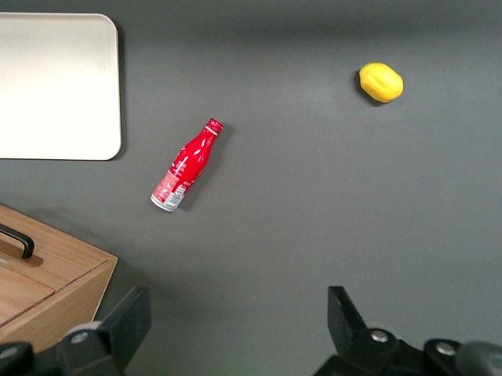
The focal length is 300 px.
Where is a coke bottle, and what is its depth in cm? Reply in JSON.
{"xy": [185, 166], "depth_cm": 53.3}
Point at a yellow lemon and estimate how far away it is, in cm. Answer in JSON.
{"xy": [382, 82], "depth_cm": 51.8}
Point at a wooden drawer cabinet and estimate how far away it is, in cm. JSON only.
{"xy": [43, 282], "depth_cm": 44.6}
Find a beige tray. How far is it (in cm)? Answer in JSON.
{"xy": [55, 86], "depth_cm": 57.8}
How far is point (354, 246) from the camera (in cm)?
59.7
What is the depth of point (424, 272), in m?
0.599
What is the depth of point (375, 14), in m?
0.551
